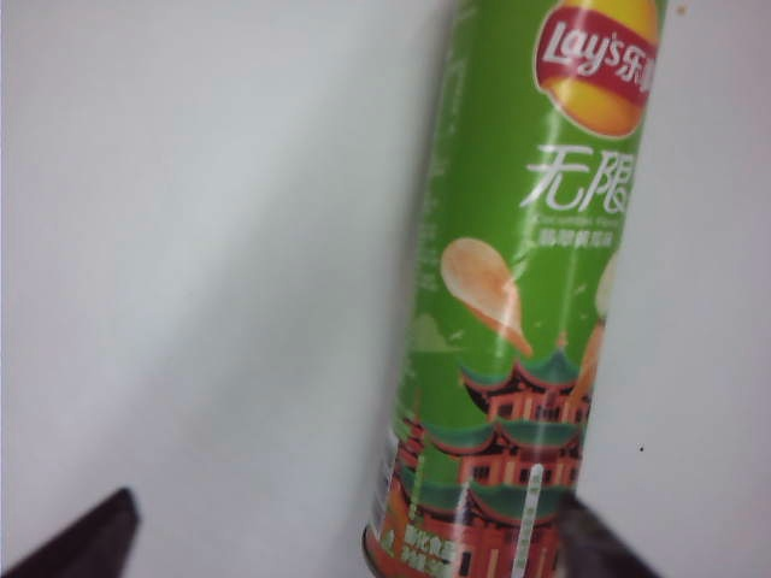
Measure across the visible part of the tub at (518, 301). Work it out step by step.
Real span ≈ 5.6 cm
Edge pixels: (416, 271), (608, 303)
Apparent span = √((608 - 416)² + (303 - 271)²) = 195 px
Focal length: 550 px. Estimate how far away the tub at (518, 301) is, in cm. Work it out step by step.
Depth = focal length · real span / apparent span = 550 · 5.6 / 195 = 15.8 cm
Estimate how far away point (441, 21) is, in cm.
21.4
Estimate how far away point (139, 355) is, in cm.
21.9
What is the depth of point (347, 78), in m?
0.215
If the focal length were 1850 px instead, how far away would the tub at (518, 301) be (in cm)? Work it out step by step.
Depth = focal length · real span / apparent span = 1850 · 5.6 / 195 = 53.1 cm
